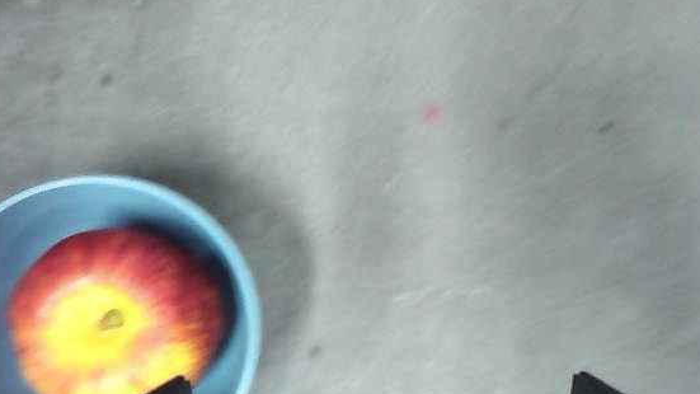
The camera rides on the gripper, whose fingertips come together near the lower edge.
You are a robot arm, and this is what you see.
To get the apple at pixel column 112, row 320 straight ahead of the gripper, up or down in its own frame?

down

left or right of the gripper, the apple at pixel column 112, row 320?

left

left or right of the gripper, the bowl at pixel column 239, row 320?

left

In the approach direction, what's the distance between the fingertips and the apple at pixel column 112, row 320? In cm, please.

7.7 centimeters

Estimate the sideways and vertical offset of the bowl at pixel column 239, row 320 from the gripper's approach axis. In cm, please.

6.0 centimeters left; 3.9 centimeters down

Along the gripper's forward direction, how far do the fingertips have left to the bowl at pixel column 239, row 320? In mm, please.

107 millimeters

